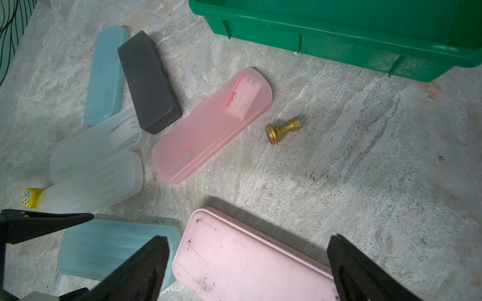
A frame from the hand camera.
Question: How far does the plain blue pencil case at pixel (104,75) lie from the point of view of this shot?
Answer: The depth is 0.340 metres.

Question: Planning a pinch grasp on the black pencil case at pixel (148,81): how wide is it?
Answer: roughly 0.074 metres

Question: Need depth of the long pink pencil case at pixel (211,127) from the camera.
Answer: Estimated at 0.254 metres.

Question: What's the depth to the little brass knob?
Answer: The little brass knob sits about 0.228 metres away.

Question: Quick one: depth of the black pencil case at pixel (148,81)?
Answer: About 0.292 metres from the camera.

